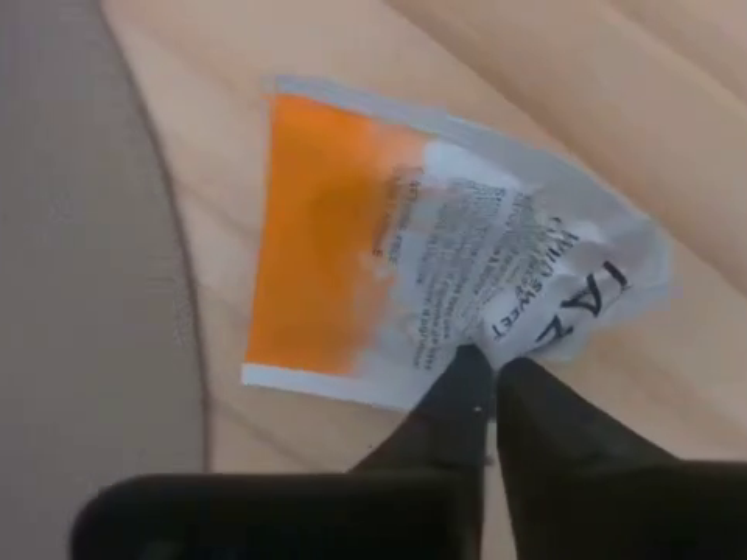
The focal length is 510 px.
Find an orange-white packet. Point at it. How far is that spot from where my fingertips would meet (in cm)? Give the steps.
Where the fingertips would meet: pixel (490, 368), depth ≈ 10.9 cm
Orange-white packet: pixel (448, 241), depth ≈ 9.8 cm
Ahead = object depth − fingertip depth = 9.8 − 10.9 = -1.1 cm
Right of the fingertips ≈ -0.9 cm
Down from the fingertips ≈ -2.6 cm
Straight-line distance = √(ahead² + right² + down²) = √((-1.1)² + (-0.9)² + (-2.6)²) = 3.0 cm
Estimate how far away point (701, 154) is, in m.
0.100
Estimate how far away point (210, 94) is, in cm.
10.2
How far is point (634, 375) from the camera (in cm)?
10.9
